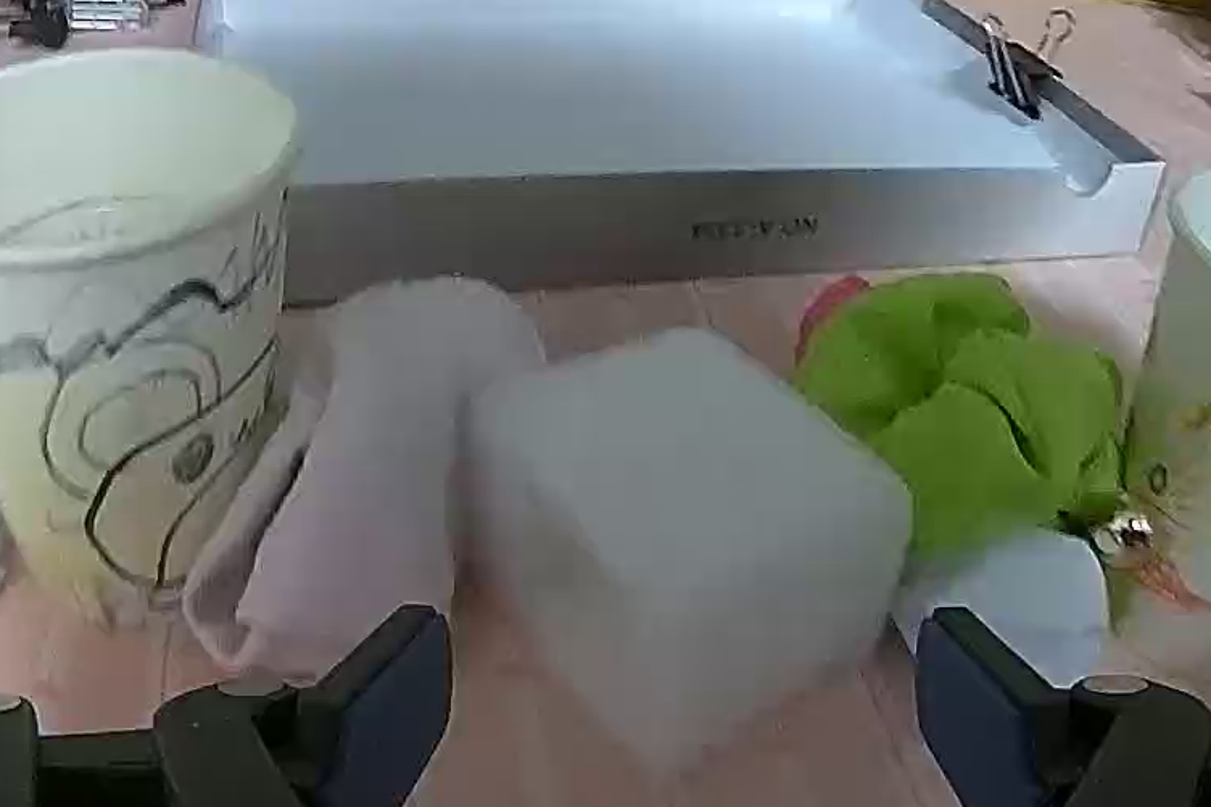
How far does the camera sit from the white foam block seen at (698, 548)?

19 centimetres

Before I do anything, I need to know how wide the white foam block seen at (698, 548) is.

7 centimetres

